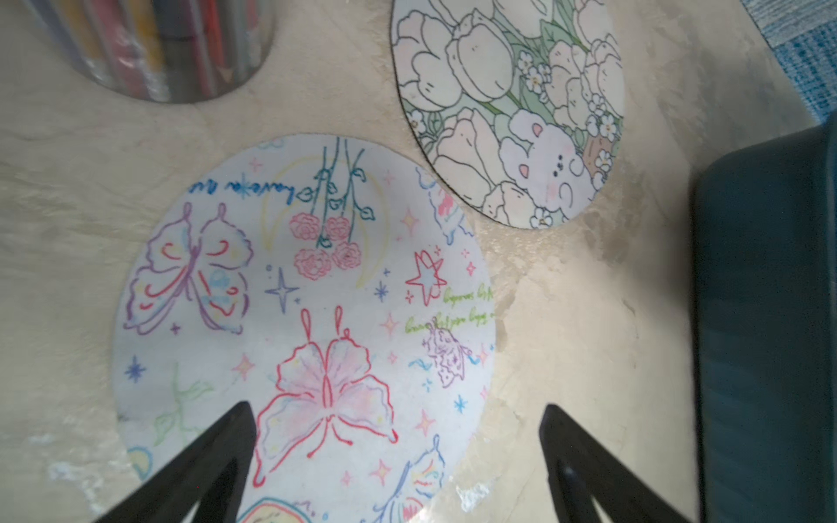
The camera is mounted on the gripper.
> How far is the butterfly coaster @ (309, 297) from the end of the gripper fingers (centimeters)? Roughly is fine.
approximately 6 cm
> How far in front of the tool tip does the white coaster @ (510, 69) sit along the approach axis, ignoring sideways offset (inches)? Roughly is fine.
approximately 5 in
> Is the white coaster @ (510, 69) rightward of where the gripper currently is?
yes
